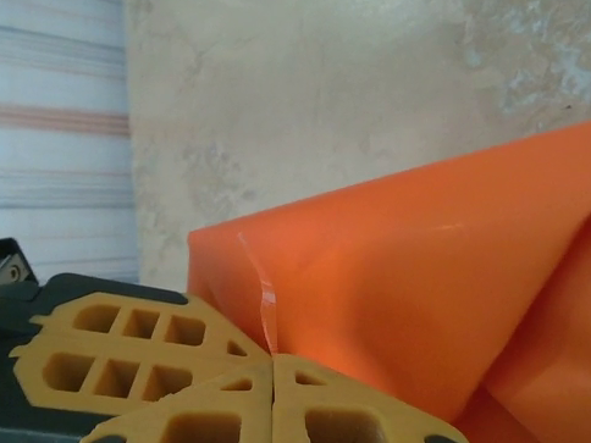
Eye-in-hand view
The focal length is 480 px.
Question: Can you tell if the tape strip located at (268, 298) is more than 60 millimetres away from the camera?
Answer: yes

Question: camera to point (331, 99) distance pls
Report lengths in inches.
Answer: 13.0

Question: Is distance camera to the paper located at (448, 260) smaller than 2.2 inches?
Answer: no

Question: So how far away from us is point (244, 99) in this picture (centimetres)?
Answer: 41.6

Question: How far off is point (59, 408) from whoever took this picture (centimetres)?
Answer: 10.0

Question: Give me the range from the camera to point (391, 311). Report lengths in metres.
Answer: 0.096

